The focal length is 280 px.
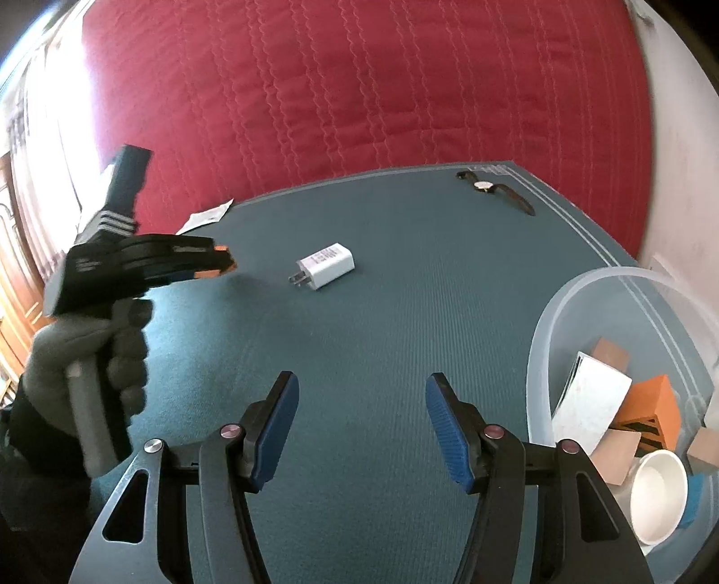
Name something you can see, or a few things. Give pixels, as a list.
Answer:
- clear tub (584, 288)

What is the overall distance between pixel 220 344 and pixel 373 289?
0.140m

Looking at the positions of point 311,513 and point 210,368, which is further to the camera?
point 210,368

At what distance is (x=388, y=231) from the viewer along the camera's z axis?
0.308 m

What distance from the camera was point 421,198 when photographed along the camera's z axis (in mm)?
369

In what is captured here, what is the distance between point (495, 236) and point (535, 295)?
99 millimetres

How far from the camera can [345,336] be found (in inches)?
7.72

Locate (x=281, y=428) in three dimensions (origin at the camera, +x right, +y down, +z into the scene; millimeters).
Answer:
(-29, 45, 91)

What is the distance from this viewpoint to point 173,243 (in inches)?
5.64

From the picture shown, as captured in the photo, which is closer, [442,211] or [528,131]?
[442,211]

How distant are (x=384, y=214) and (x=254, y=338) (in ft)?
0.752

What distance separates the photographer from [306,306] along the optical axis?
0.758ft

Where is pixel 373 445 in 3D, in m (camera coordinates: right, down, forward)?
(0.007, 0.073, 0.131)

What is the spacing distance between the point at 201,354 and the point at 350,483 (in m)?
0.170

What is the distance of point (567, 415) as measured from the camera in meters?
0.091

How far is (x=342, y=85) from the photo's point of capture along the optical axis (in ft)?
1.408

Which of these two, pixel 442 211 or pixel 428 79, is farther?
pixel 428 79

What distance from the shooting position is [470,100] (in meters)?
0.413
